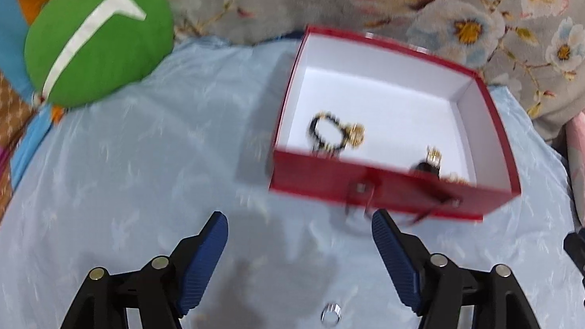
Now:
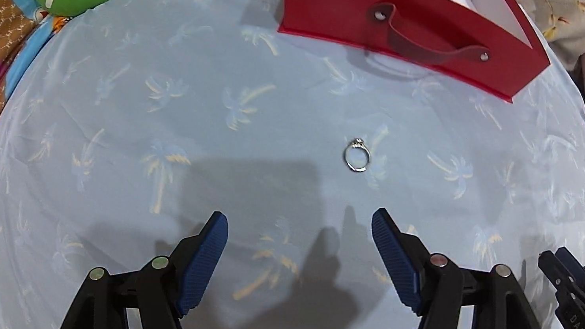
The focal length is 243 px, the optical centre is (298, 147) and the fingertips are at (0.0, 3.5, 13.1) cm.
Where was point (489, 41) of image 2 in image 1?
[461, 193]
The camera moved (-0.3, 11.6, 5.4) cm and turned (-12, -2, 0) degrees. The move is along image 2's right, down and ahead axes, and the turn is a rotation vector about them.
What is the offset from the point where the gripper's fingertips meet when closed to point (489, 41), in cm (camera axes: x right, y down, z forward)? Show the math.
In image 1: (461, 193)
Lens distortion: too large to triangulate
Depth ~ 17.7 cm
Right of the camera ~ 20.0 cm
Down from the camera ~ -11.2 cm
Offset = (right, down, depth) - fingertips = (20.0, -11.2, 17.7) - (0.0, 3.5, 13.1) = (20.0, -14.7, 4.6) cm
Between the fingers? no
